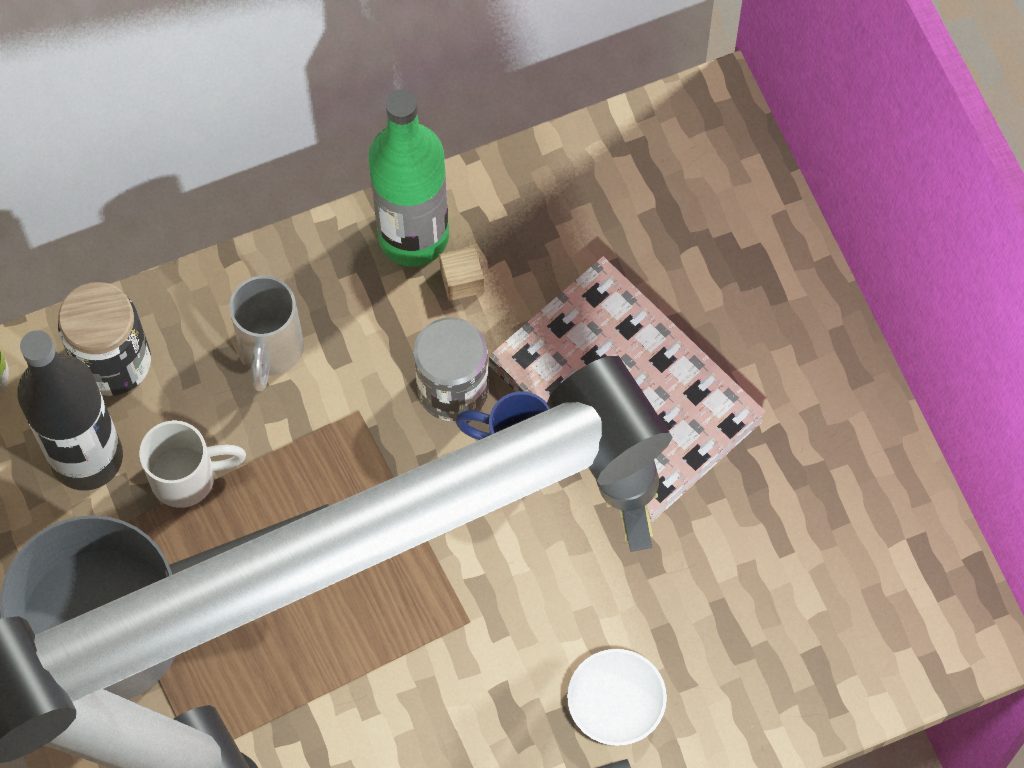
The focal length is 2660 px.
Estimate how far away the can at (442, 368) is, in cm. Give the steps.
True size ~ 7.2 cm
Endpoints: (415, 370), (487, 367)
Size in the image = sqrt((487 - 415)**2 + (370 - 367)**2) = 72 px
Depth = focal length * true size / size in the image = 2660 * 7.2 / 72 = 266.0 cm
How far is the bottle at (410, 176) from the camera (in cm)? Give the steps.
True size ~ 7.4 cm
Endpoints: (371, 181), (445, 173)
Size in the image = sqrt((445 - 371)**2 + (181 - 173)**2) = 74 px
Depth = focal length * true size / size in the image = 2660 * 7.4 / 74 = 266.0 cm
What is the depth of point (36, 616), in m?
2.680
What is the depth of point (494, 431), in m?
2.715
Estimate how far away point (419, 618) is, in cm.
268.1
